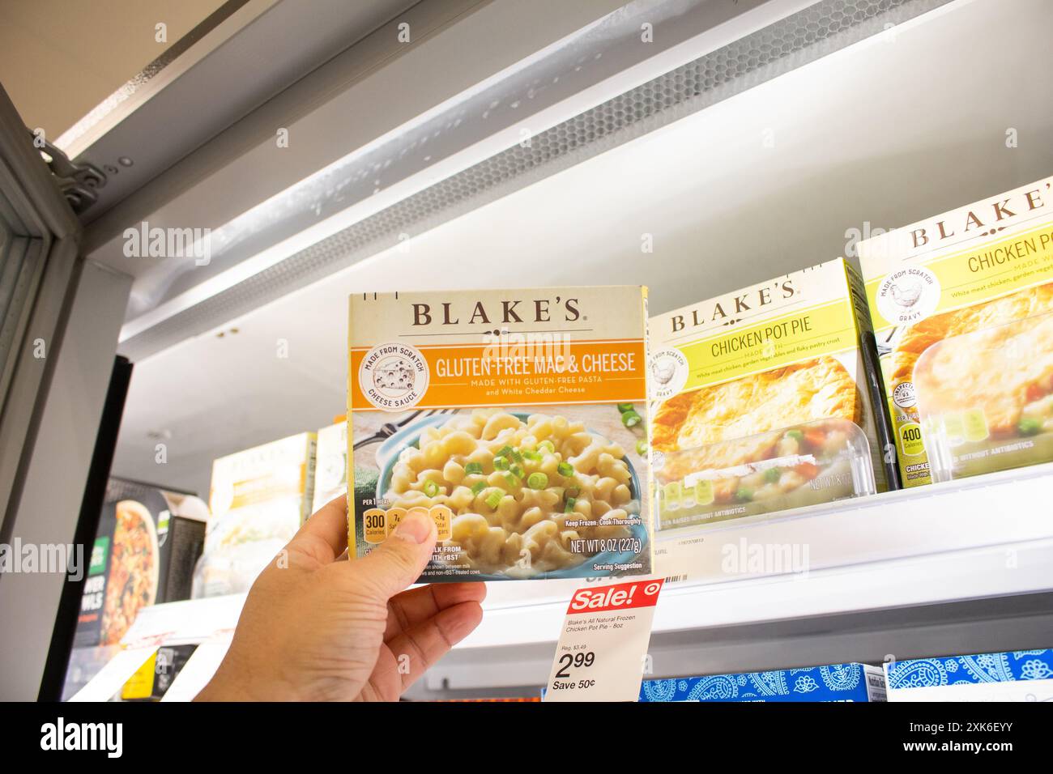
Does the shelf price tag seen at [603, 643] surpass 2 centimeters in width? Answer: yes
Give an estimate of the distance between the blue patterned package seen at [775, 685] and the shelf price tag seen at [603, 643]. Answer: Between the blue patterned package seen at [775, 685] and the shelf price tag seen at [603, 643], the distance is 22.3 centimeters.
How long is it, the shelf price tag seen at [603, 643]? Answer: Measured end to end, the shelf price tag seen at [603, 643] is approximately 7.7 centimeters.
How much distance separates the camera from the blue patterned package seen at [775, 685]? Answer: The blue patterned package seen at [775, 685] lies at roughly 85.6 centimeters from the camera.
